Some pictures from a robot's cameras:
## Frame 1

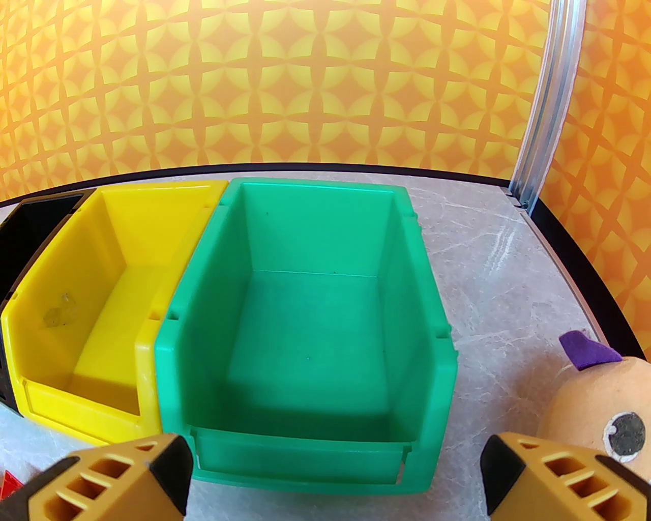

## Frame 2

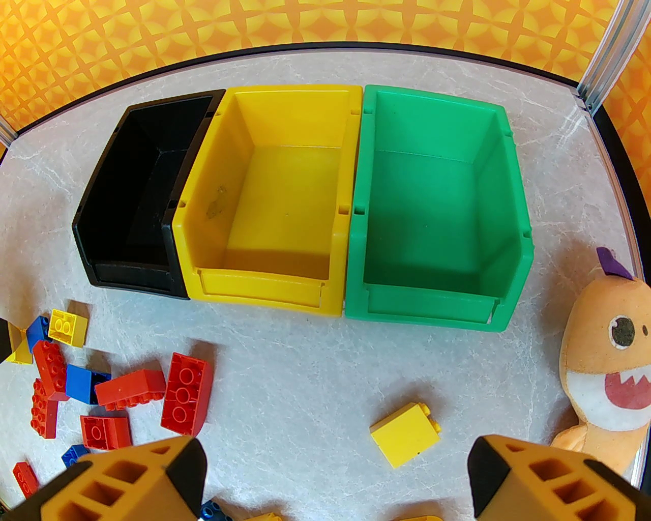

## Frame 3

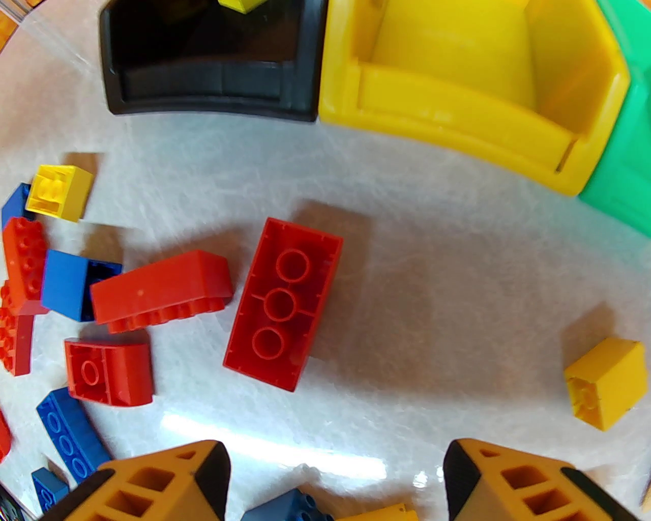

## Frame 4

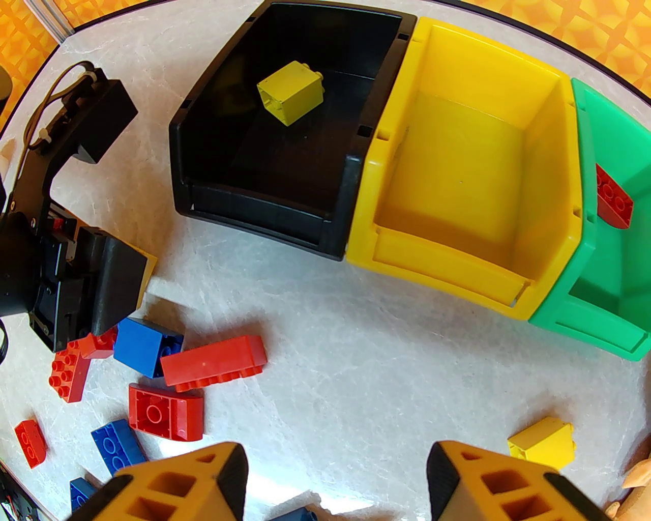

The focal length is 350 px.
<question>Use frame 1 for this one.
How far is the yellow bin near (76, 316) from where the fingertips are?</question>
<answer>211 millimeters</answer>
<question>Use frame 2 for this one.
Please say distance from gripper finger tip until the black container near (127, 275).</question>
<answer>244 millimeters</answer>
